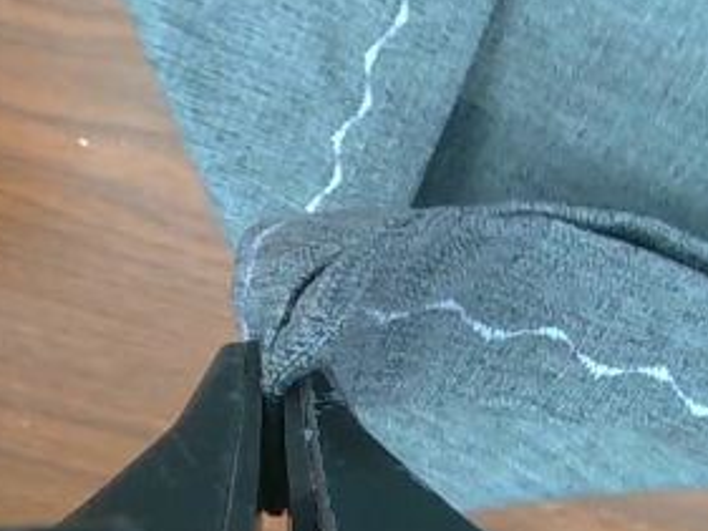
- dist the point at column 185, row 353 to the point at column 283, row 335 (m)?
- about 0.176 meters
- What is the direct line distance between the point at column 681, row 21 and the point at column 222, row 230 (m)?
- about 0.128 meters
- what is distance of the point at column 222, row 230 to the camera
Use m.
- about 0.267 meters
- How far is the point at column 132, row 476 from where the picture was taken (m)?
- about 0.093 meters
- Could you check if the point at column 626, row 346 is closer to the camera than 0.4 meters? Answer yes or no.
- yes
